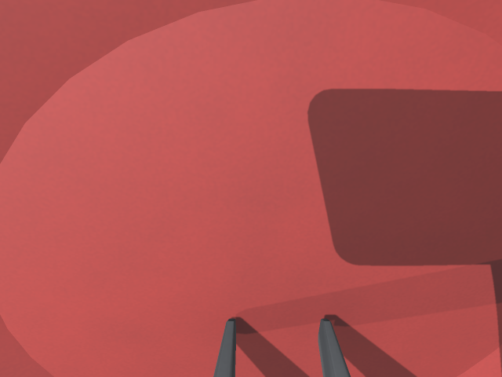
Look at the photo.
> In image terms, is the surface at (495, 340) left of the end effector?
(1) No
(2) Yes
1
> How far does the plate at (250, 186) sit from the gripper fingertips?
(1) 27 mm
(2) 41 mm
2
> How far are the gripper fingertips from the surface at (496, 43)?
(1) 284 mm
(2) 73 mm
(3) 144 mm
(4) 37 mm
2
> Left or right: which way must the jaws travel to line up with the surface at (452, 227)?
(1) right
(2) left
1
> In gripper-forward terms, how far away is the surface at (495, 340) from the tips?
6 mm.
